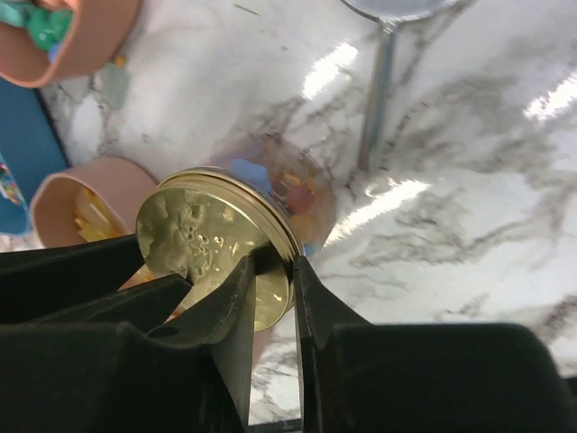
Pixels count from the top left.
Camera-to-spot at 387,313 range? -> The spot at 387,313 lies at roughly 8.7 inches from the camera.
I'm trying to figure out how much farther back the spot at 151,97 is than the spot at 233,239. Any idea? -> Compared with the spot at 233,239, the spot at 151,97 is farther from the lens by 2.6 inches.
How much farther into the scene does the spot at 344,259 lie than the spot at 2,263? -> Subtracting the depth of the spot at 2,263 from that of the spot at 344,259 gives 2.5 inches.
